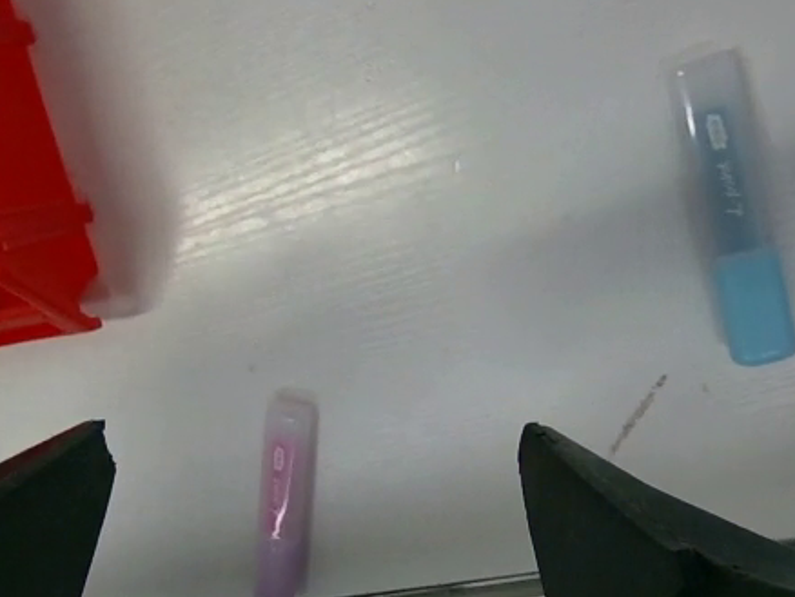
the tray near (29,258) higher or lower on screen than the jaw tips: Higher.
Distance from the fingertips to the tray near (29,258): 9 inches.
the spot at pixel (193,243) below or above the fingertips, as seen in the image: Above.
